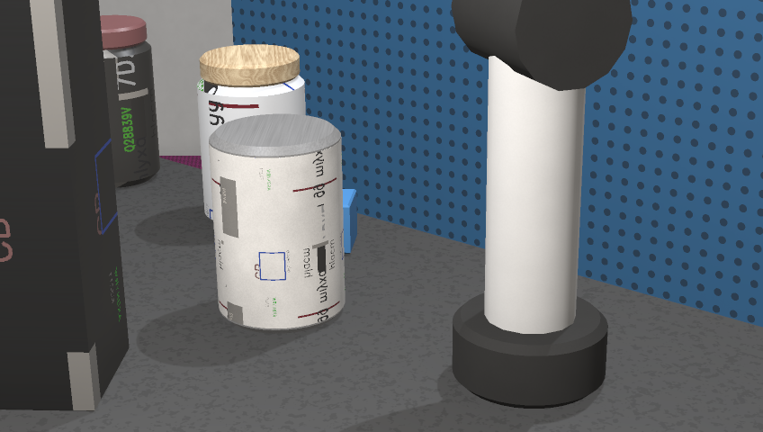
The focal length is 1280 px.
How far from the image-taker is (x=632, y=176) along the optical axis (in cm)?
101.8

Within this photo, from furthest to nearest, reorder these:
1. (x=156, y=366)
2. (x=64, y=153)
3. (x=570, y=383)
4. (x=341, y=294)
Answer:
(x=341, y=294) > (x=156, y=366) > (x=570, y=383) > (x=64, y=153)

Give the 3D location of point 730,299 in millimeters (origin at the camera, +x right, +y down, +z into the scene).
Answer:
(270, 64, 991)

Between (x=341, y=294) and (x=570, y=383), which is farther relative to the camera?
(x=341, y=294)

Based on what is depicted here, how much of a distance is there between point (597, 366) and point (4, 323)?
0.294 m

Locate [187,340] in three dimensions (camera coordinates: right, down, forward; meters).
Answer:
(-0.108, 0.070, 0.715)

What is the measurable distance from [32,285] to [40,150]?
69 mm

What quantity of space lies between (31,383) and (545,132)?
0.922 ft

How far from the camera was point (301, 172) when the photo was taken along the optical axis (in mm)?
689

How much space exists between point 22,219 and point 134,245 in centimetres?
25.0

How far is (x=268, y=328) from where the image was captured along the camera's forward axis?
717 mm

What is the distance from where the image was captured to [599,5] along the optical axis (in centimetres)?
57.8

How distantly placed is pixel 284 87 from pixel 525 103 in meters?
0.286

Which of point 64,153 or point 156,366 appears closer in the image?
point 64,153

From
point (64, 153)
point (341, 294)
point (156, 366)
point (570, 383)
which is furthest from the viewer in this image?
point (341, 294)

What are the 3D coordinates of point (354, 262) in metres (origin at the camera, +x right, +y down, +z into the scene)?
(-0.017, 0.030, 0.821)

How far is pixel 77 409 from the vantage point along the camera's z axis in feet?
2.096

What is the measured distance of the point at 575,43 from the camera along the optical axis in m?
0.579

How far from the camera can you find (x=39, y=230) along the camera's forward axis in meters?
0.607

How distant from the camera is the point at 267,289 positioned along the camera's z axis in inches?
27.91

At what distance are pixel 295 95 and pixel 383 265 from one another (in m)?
0.132

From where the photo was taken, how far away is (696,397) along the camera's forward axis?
0.646 meters

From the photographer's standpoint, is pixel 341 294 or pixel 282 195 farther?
pixel 341 294
